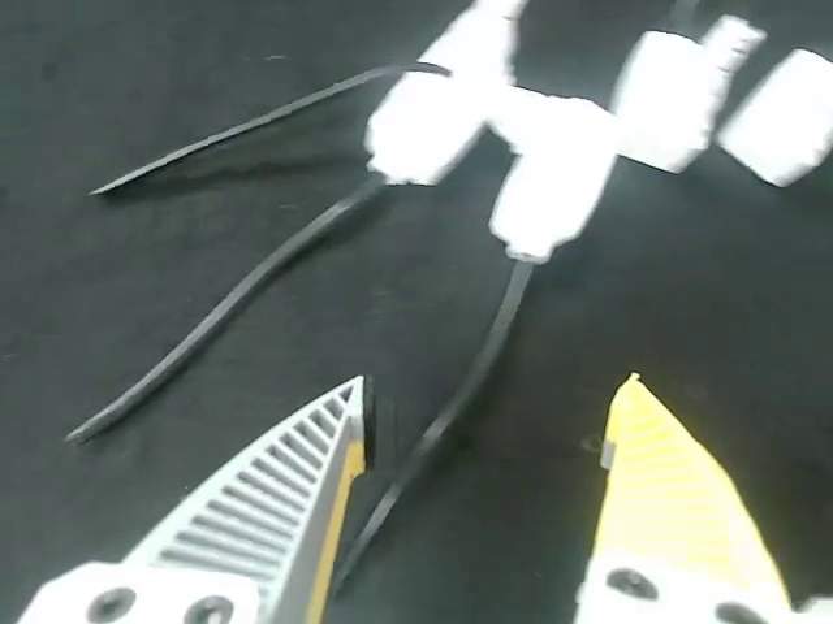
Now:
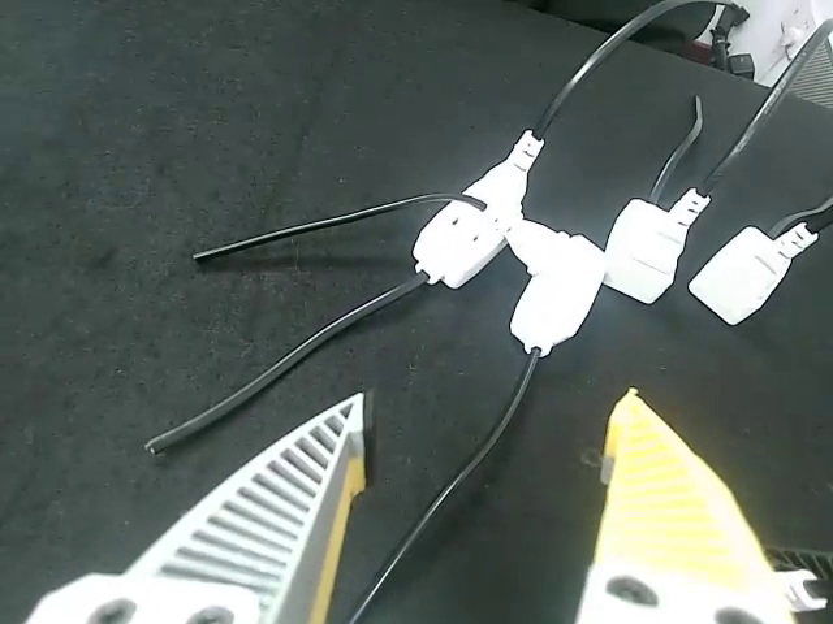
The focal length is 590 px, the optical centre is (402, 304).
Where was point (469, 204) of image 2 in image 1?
[428, 74]
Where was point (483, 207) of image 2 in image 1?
[447, 74]
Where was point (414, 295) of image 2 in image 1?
[374, 201]
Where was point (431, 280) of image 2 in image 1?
[391, 180]
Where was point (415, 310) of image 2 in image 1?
[378, 218]
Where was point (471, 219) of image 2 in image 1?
[434, 92]
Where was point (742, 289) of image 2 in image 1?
[794, 140]
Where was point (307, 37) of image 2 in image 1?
out of view
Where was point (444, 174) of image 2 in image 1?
[406, 32]
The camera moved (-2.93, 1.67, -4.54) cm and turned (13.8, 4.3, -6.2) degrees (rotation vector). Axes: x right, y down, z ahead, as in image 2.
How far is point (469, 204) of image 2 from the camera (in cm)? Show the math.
Same point in image 1: (428, 74)
Lens distortion: small
Without the rotation = (428, 74) rotated by (-13.8, -4.3, 6.2) degrees = (399, 228)
Shift in x = 399 - 469 = -70 px
Pixels from centre = 399 - 402 = -3 px
Depth = (focal length * move right - pixels from centre * move ahead) / shift = (590 * (-2.93) - (-3) * (-4.54)) / (-70) = (-1728.7 - 13.62) / (-70) = -1742.32 / (-70) = 24.9 cm
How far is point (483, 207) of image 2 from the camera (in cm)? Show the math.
Same point in image 1: (447, 74)
Lens distortion: small
Without the rotation = (447, 74) rotated by (-13.8, -4.3, 6.2) degrees = (417, 230)
Shift in x = 417 - 483 = -66 px
Pixels from centre = 417 - 402 = 15 px
Depth = (focal length * move right - pixels from centre * move ahead) / shift = (590 * (-2.93) - 15 * (-4.54)) / (-66) = (-1728.7 - (-68.1)) / (-66) = -1660.6 / (-66) = 25.2 cm
